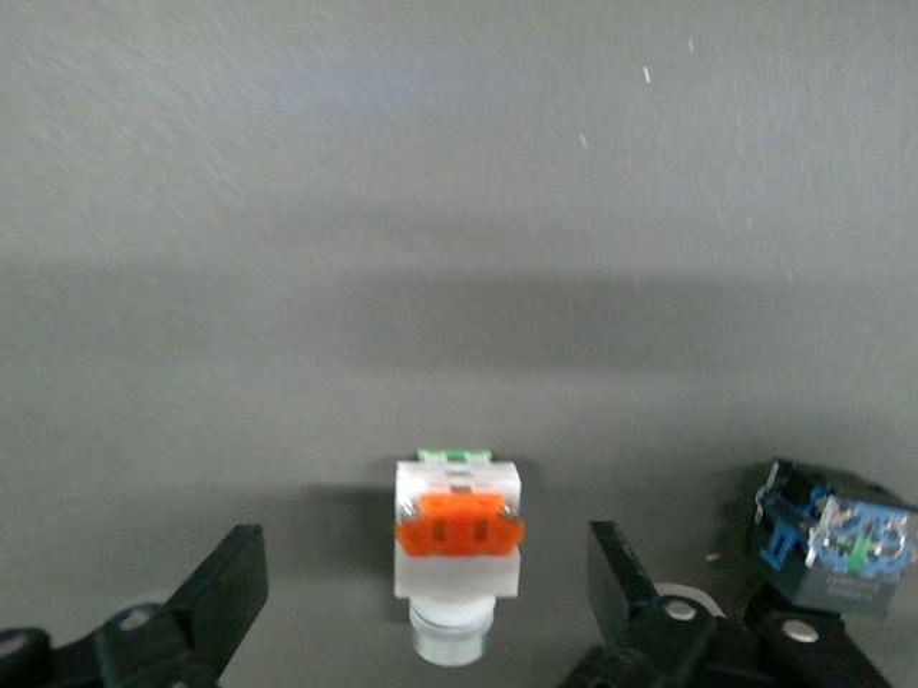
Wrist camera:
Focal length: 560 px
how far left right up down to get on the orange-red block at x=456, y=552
0.3 inches to the right; 0.2 inches up
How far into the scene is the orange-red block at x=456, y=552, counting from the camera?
around 6.2 inches
